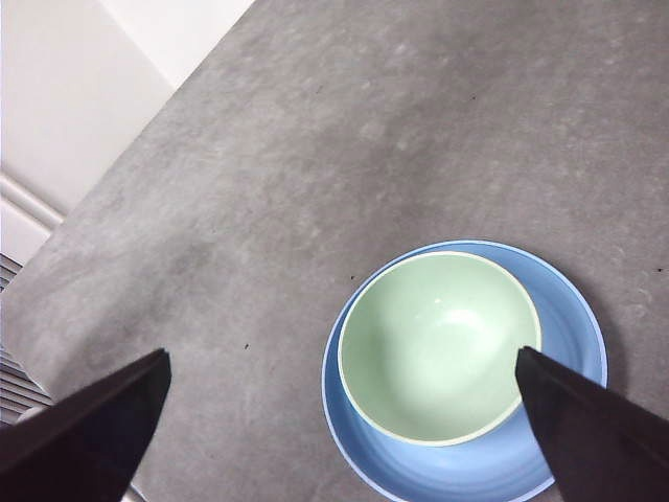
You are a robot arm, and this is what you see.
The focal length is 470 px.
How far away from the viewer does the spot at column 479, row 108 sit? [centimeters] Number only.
49.6
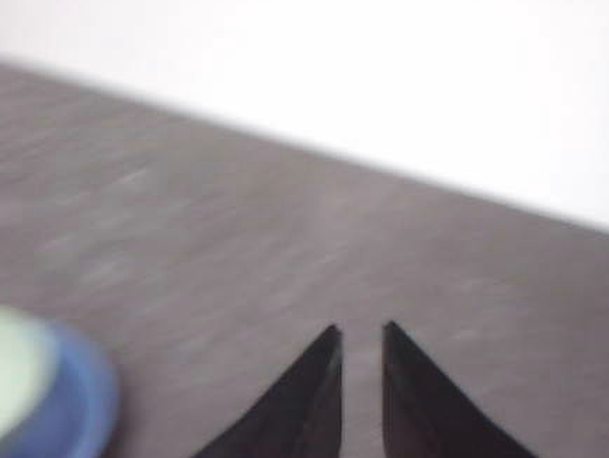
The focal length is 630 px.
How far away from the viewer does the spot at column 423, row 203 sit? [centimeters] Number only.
75.1
